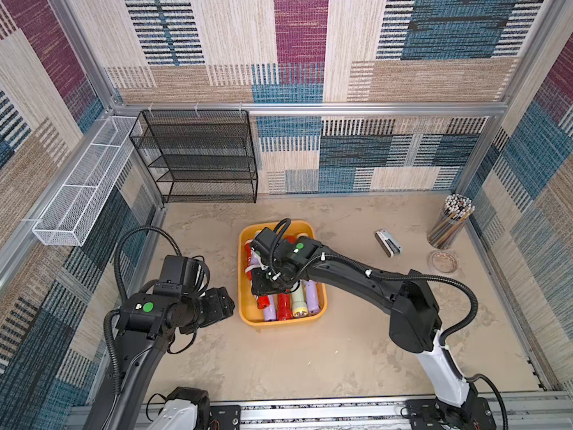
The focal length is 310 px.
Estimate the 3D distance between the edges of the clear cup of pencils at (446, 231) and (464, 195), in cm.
12.2
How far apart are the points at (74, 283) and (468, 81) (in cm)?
122.3
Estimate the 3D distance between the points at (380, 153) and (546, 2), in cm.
55.9
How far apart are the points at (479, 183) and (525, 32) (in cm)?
47.2
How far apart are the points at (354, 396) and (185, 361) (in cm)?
45.5
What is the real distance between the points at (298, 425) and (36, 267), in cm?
69.4
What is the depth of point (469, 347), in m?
0.86
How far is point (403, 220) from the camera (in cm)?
115.6
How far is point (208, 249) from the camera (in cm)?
107.2
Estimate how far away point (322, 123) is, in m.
1.03
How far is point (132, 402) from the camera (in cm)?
42.4
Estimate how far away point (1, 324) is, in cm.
59.9
